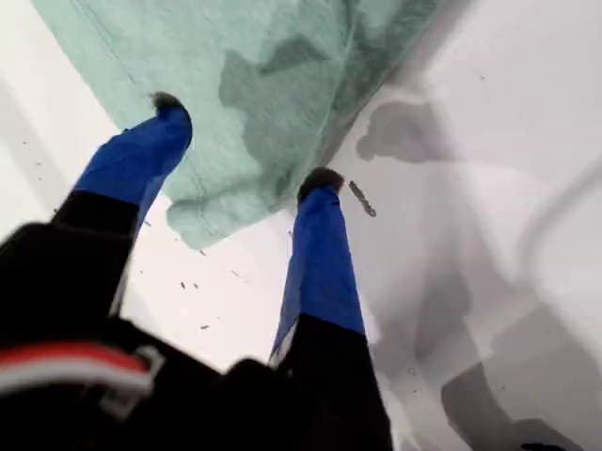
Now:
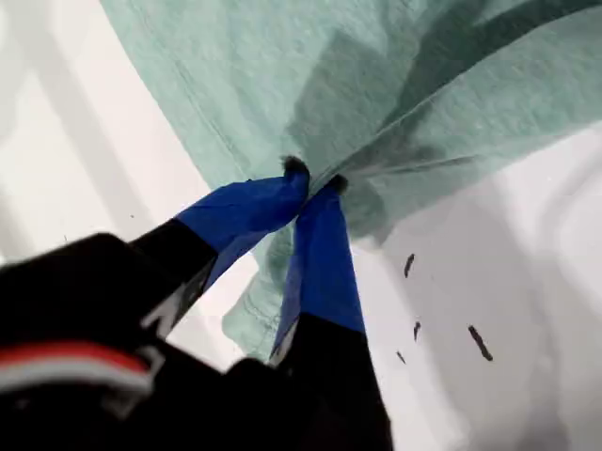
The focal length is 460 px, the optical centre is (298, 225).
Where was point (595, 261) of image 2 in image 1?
[447, 61]
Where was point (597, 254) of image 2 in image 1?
[446, 51]
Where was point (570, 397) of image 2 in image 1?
[457, 236]
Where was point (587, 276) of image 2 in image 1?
[442, 83]
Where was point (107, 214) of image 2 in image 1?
[7, 152]
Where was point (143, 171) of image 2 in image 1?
[24, 91]
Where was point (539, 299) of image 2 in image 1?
[404, 126]
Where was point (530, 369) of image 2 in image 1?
[414, 213]
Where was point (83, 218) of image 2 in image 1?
out of view
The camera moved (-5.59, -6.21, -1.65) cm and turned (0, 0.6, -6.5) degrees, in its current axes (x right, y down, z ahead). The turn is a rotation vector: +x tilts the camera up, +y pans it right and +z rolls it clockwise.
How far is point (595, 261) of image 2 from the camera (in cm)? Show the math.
Same point in image 1: (447, 61)
Lens distortion: small
With the camera's turn undone = (447, 61) rotated by (0, -0.6, 6.5) degrees = (459, 79)
Disparity in y = 79 - 261 = -182 px
Pixels from centre = 79 - 225 = -146 px
Depth = (focal length · move down - pixels from centre · move ahead) / disparity = (460 · (-6.21) - (-146) · (-1.65)) / (-182) = (-2856.6 - 240.9) / (-182) = -3097.5 / (-182) = 17.0 cm
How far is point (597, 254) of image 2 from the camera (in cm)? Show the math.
Same point in image 1: (446, 51)
Lens distortion: small
With the camera's turn undone = (446, 51) rotated by (0, -0.6, 6.5) degrees = (459, 69)
Disparity in y = 69 - 254 = -185 px
Pixels from centre = 69 - 225 = -156 px
Depth = (focal length · move down - pixels from centre · move ahead) / disparity = (460 · (-6.21) - (-156) · (-1.65)) / (-185) = (-2856.6 - 257.4) / (-185) = -3114 / (-185) = 16.8 cm
